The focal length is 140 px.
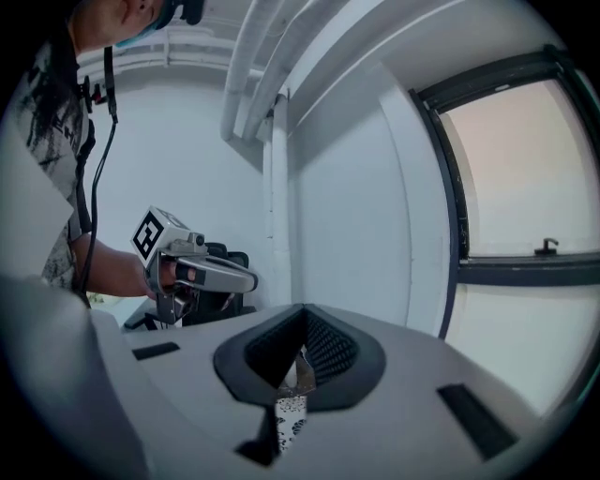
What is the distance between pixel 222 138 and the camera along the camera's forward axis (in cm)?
99.2

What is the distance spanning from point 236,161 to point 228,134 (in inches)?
9.93

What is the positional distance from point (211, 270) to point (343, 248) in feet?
1.85

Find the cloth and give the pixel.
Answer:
[288, 412]

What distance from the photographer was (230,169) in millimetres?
1050

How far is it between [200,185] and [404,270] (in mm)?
1352

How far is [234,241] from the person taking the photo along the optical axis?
1079 mm

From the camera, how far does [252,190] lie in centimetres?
116.2

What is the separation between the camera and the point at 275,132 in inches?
28.41

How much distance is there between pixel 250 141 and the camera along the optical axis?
3.631 ft

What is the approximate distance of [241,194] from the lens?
111.0 cm

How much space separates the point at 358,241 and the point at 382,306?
0.27 meters

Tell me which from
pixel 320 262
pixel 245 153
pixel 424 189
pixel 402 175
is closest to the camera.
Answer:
pixel 424 189

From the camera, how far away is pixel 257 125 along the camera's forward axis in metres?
0.91

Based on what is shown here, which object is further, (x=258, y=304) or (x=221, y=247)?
(x=258, y=304)

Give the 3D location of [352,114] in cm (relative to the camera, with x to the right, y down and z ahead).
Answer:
(22.4, -55.8, 51.1)

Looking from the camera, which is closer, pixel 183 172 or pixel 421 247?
pixel 421 247

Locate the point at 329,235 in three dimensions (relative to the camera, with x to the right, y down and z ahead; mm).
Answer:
(134, -4, 709)
